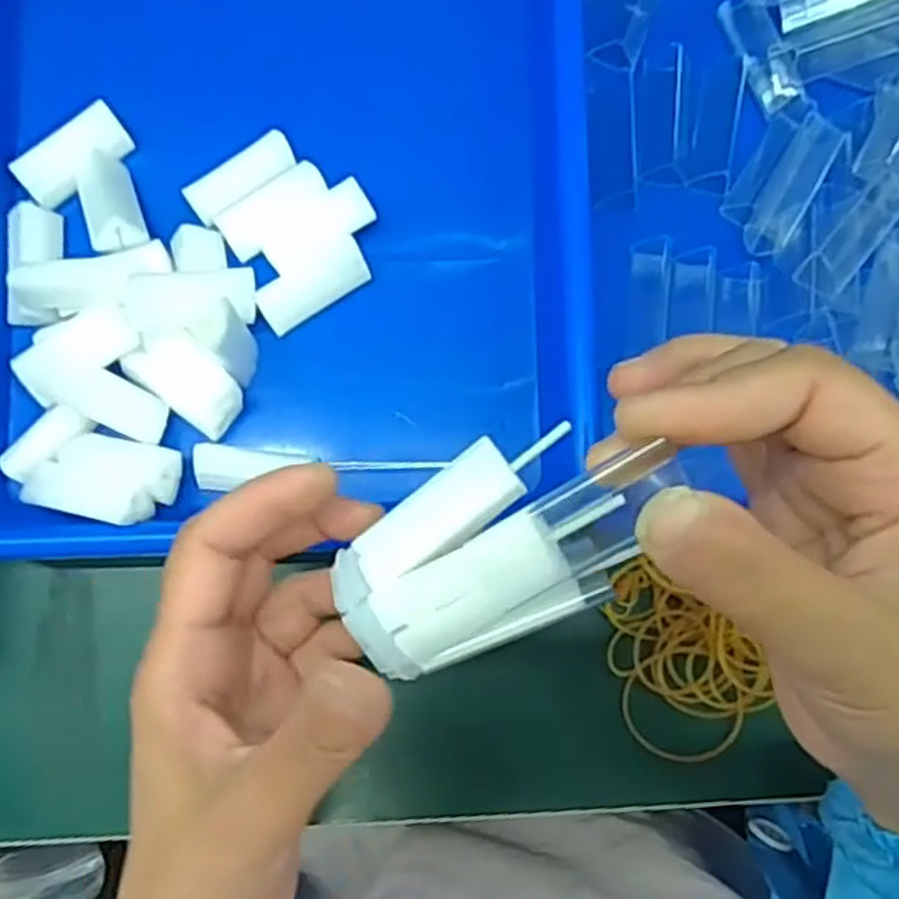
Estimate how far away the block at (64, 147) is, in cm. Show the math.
Endpoints: (25, 190), (119, 121)
Actual span ≈ 4.7 cm
Apparent span = √((119 - 25)² + (190 - 121)²) = 117 px
Focal length ≈ 840 px
Depth = focal length · actual span / apparent span = 840 · 4.7 / 117 = 33.7 cm
